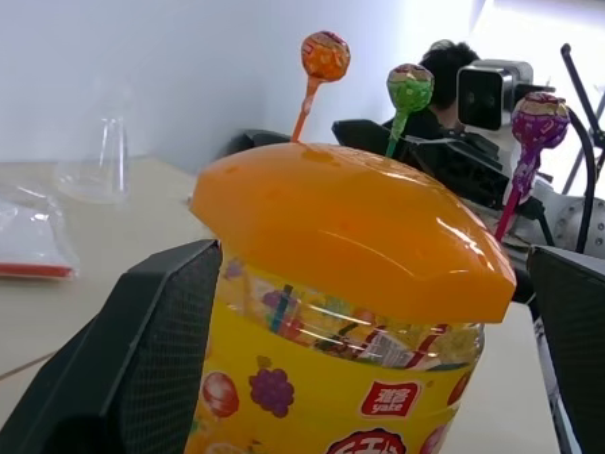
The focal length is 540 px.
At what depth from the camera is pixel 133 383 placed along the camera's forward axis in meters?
0.06

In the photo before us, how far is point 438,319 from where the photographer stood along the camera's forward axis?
0.536 feet

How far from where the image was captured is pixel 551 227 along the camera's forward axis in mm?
391

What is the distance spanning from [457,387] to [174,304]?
135 mm

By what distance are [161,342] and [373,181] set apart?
124 millimetres

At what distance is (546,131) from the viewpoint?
240 mm

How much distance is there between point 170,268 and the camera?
8.0 cm

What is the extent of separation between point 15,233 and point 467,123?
0.41 m

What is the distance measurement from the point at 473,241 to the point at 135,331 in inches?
5.24

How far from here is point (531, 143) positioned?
244mm

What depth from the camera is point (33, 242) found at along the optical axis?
0.49m

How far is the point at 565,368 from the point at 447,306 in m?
0.08

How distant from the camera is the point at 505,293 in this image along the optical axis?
0.17 metres

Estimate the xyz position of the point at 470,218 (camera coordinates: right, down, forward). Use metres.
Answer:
(0.060, -0.003, 0.187)

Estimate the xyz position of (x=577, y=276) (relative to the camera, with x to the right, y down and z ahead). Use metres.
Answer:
(0.044, 0.008, 0.082)

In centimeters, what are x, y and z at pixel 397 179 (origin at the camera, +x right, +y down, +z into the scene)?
(3.4, -1.7, 18.9)

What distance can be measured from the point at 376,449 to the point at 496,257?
0.08m

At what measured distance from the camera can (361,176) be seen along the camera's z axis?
186mm
